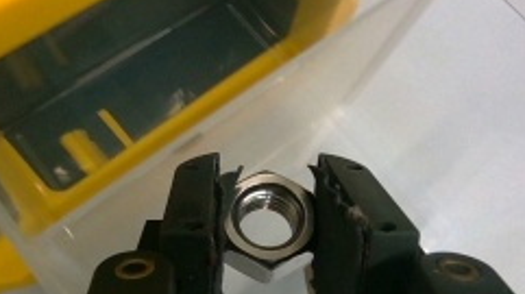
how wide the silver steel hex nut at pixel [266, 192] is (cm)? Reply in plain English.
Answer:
A gripper closing on the silver steel hex nut at pixel [266, 192] needs an opening of about 1.6cm.
